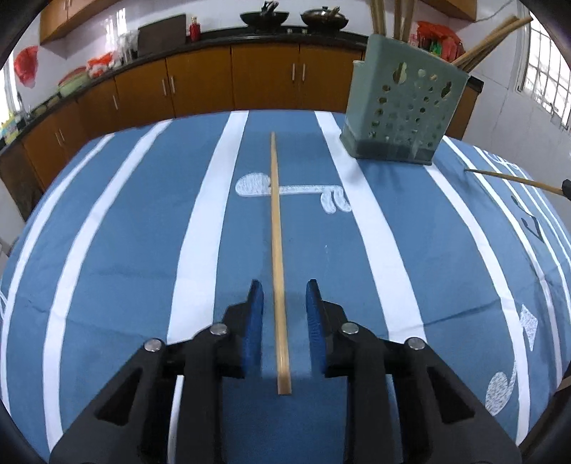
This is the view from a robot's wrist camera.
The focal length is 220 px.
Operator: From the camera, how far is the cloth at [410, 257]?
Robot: about 5.8 inches
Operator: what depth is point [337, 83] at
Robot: about 42.7 inches
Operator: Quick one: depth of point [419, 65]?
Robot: about 5.4 inches
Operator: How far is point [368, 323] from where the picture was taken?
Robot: about 4.6 inches
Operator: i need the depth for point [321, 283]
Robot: about 5.3 inches
